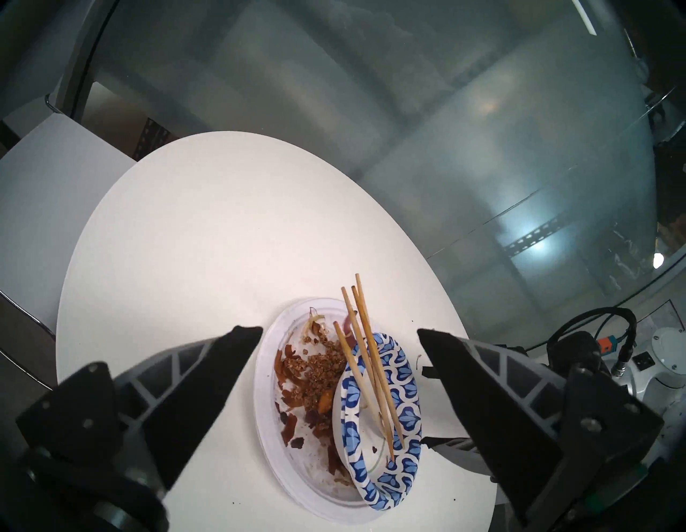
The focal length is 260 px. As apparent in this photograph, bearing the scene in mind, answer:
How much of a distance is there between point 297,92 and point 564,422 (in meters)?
0.849

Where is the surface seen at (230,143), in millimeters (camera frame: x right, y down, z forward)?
(-184, -201, 411)

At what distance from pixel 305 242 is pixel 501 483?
0.393 metres

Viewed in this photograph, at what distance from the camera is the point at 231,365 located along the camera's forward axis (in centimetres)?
8.7

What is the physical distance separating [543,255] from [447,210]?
547 millimetres

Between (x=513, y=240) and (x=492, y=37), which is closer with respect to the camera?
(x=492, y=37)

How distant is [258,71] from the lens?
65.0cm

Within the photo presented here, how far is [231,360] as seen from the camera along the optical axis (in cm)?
8.7

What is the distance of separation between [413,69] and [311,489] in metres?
0.873

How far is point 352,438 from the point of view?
19.5 centimetres

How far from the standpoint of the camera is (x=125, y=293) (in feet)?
0.643

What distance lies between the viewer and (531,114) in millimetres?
676

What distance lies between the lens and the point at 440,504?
32.2 cm

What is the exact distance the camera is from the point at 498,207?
90.9 cm

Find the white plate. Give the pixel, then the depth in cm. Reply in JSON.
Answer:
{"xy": [261, 390], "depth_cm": 22.2}

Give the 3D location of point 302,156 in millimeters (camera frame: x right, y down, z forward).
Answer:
(-89, -247, 584)

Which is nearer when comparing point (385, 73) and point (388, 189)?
point (385, 73)

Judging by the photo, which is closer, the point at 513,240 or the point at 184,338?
the point at 184,338

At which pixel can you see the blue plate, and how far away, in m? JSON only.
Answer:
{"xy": [405, 375], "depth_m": 0.337}
